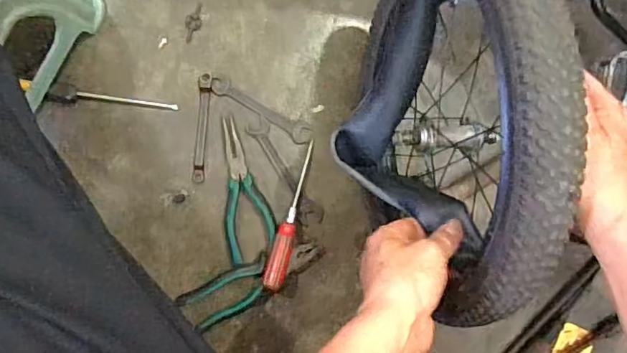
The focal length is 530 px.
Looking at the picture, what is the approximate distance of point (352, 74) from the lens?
0.721m

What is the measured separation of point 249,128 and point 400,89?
24.0cm

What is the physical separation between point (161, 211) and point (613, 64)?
1.997 ft

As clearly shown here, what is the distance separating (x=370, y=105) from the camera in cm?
54.5

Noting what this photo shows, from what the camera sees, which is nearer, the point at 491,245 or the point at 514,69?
the point at 514,69

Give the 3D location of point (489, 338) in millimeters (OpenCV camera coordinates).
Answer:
(249, 229, 750)

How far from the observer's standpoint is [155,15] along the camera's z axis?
2.258 feet

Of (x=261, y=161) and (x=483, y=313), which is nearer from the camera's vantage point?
(x=483, y=313)

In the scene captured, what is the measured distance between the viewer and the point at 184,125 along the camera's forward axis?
694 millimetres

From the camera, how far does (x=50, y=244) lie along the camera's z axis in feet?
1.237

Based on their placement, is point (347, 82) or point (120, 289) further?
point (347, 82)

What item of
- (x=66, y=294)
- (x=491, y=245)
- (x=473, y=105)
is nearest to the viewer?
(x=66, y=294)

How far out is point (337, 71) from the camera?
72.1 cm

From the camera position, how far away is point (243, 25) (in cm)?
70.6

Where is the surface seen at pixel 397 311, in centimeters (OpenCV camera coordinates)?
(6.0, 9.7, 38.1)

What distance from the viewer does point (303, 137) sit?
2.337 ft

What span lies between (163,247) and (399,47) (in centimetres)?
39.3

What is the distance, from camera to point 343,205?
0.726 meters

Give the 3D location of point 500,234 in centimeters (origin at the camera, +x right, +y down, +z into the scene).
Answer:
(14.2, 4.5, 40.4)

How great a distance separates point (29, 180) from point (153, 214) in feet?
1.003

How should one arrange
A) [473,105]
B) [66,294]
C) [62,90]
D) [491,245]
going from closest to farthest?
[66,294]
[491,245]
[473,105]
[62,90]

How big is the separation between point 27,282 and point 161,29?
1.388 ft

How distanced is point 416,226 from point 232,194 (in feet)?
0.952
